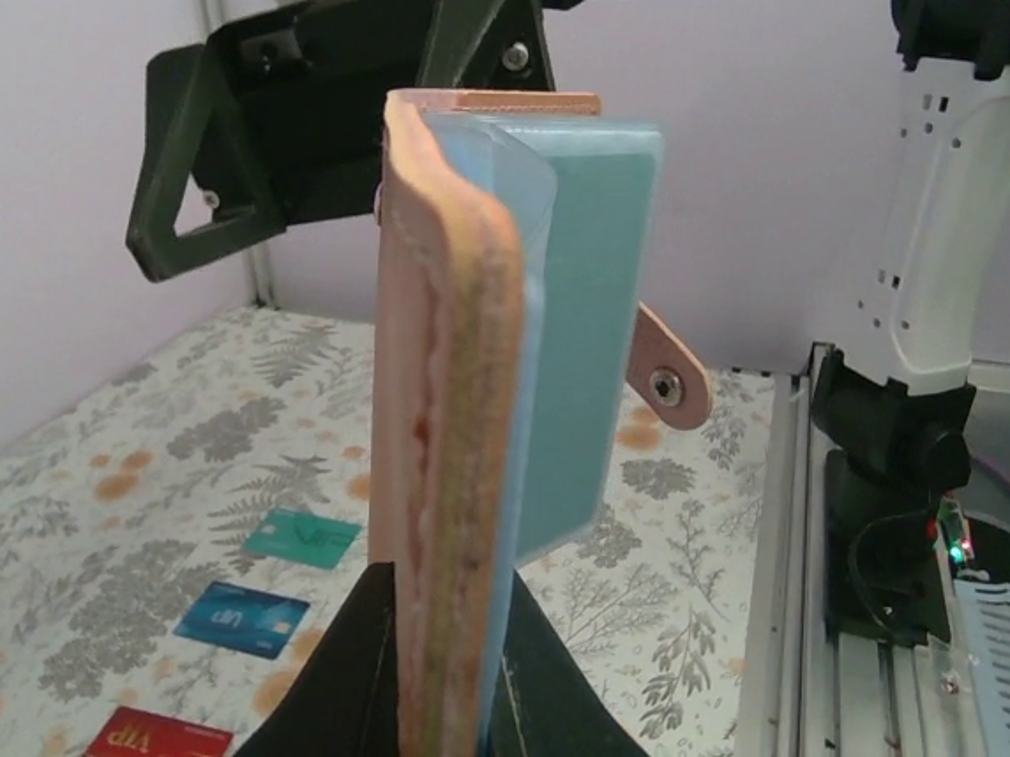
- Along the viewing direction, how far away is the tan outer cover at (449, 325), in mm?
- Around 59 millimeters.
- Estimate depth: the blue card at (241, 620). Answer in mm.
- Roughly 546 millimeters from the viewpoint.
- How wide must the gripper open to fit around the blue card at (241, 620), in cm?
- I'd say 4.5 centimeters.
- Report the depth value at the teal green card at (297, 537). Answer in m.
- Approximately 0.621 meters.
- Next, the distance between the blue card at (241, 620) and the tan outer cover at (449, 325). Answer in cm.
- ~54.6 centimeters
